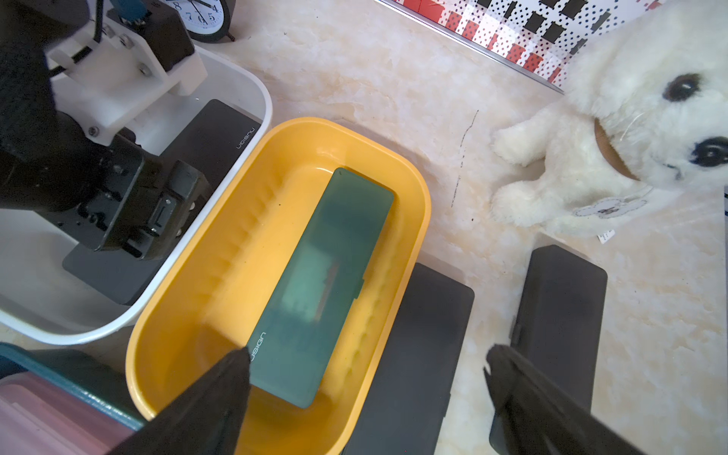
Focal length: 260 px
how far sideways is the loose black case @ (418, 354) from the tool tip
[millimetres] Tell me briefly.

For the loose black case @ (418, 354): 45 mm to the right.

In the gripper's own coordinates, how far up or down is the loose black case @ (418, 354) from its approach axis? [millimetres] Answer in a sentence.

In the gripper's frame, the vertical correction needed to align with the loose black case @ (418, 354) is 112 mm down.

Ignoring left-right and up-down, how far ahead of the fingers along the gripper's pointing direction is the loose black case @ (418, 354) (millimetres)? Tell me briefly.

93 mm.

